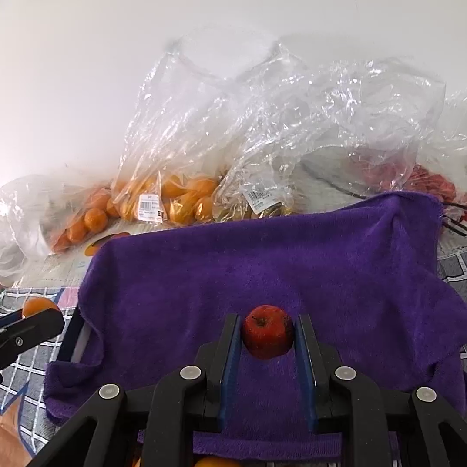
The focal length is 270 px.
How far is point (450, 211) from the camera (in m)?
0.255
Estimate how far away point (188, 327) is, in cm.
22.6
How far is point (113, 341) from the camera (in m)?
0.223
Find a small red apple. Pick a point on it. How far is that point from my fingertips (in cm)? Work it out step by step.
Where the fingertips would meet: at (270, 328), depth ≈ 12.9 cm
Small red apple: at (268, 330), depth ≈ 11.0 cm
Ahead = object depth − fingertip depth = 11.0 − 12.9 = -1.9 cm
Right of the fingertips ≈ -0.1 cm
Down from the fingertips ≈ -0.5 cm
Total distance = √(ahead² + right² + down²) = √((-1.9)² + (-0.1)² + (-0.5)²) = 2.0 cm
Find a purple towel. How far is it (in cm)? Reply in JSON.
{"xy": [358, 267], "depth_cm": 24.1}
